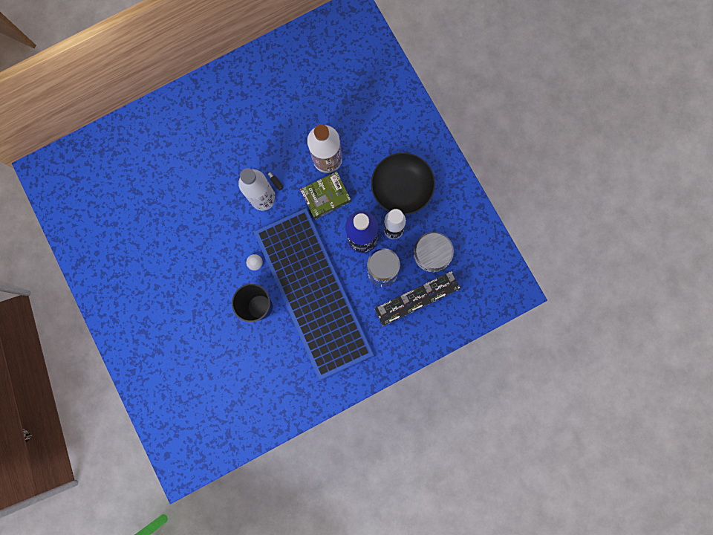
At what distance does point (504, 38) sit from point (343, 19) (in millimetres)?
929

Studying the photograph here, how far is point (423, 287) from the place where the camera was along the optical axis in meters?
1.366

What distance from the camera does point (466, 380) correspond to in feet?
6.783

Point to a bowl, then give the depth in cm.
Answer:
(402, 183), 144.1 cm

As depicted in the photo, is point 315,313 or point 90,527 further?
point 90,527

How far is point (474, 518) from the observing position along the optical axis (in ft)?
6.586

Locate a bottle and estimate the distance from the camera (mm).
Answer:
(394, 224), 1308 mm

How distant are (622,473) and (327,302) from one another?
122.8 centimetres

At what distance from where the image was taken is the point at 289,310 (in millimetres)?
1398

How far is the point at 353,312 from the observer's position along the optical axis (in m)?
1.393

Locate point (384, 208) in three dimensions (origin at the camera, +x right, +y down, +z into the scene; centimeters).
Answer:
(6.1, -12.9, 140.6)

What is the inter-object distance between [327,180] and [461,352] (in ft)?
2.963

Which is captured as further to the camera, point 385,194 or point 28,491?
point 28,491

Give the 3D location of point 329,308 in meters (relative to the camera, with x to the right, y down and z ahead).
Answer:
(-0.059, 0.089, 1.396)

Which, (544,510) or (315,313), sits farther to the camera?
(544,510)

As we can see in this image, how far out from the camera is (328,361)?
1377 mm

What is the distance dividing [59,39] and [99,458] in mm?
1447

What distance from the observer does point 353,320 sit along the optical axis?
138.8 cm

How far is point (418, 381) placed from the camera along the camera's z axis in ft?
6.794
